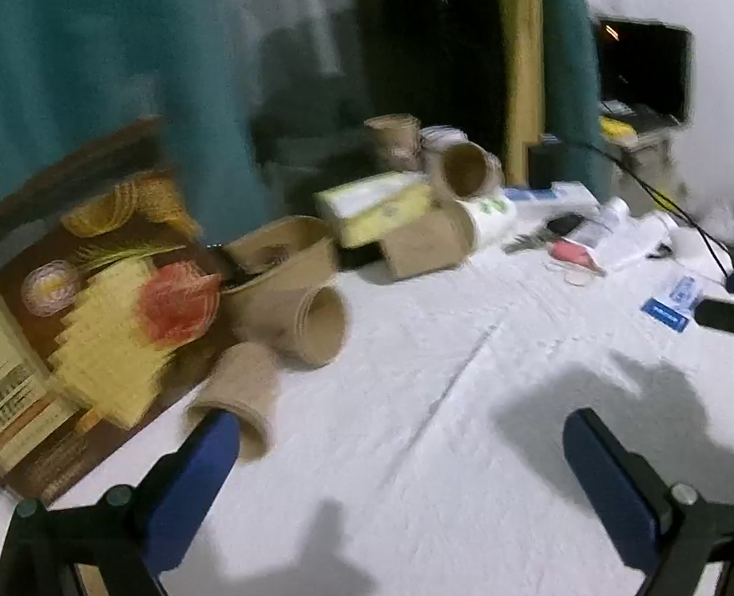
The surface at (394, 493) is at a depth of 24.9cm.
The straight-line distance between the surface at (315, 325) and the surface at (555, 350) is 23.3cm.
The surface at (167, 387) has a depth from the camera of 35.1cm.
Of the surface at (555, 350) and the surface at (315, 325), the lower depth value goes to the surface at (555, 350).
